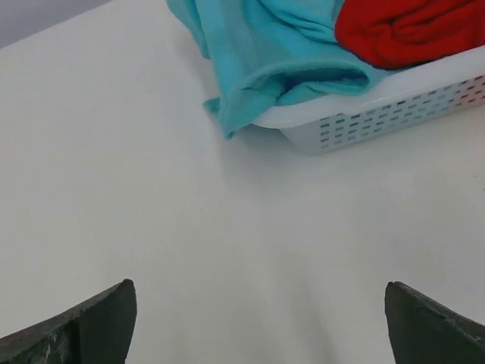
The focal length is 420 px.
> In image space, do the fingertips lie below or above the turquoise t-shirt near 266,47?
In the image, the fingertips are below the turquoise t-shirt near 266,47.
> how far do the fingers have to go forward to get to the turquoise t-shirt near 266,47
Something like 21.1 cm.
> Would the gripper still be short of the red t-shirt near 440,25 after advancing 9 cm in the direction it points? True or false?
True.
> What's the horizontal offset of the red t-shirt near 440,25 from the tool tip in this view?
Approximately 11.7 cm right.
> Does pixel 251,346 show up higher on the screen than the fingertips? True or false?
False.
